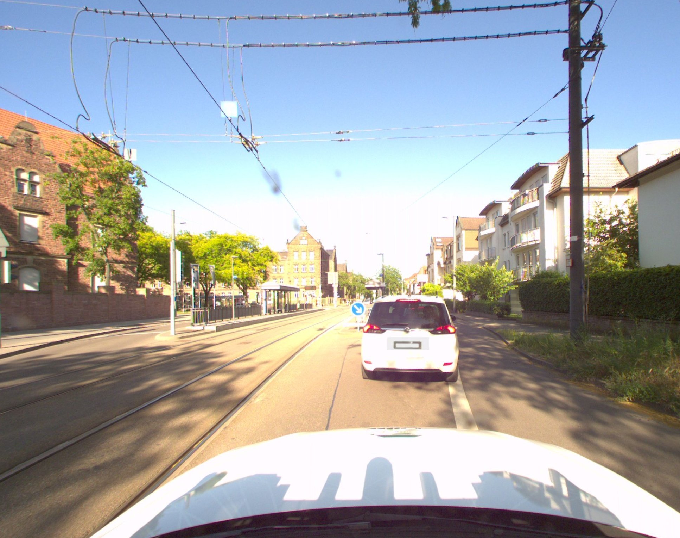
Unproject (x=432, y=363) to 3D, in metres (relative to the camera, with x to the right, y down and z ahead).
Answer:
(1.60, 1.58, 5.52)

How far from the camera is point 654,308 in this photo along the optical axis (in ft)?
28.5

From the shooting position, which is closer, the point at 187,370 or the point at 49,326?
the point at 187,370

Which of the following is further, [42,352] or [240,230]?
[240,230]

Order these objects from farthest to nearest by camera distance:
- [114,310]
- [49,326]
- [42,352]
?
1. [114,310]
2. [49,326]
3. [42,352]

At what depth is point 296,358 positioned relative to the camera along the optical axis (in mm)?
9128

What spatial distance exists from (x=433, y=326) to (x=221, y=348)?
331 inches

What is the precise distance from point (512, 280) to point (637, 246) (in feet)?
32.6

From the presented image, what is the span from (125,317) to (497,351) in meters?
29.4

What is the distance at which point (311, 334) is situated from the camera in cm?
1557

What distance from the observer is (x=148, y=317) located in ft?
108

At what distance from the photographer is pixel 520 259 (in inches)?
1075

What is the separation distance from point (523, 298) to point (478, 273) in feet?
34.0

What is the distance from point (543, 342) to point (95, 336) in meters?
19.9

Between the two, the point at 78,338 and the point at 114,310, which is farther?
the point at 114,310

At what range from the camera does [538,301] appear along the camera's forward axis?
1574cm

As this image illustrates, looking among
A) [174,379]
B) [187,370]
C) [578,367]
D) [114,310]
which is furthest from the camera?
[114,310]

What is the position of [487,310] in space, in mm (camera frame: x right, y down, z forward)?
(10848, 2984, 23431)

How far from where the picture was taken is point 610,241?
15.9 meters

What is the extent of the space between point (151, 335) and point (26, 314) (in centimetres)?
935

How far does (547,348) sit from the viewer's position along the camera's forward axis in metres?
8.02

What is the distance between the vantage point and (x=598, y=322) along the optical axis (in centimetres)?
1118

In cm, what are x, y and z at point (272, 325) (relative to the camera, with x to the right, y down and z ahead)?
(-406, 361, 2226)
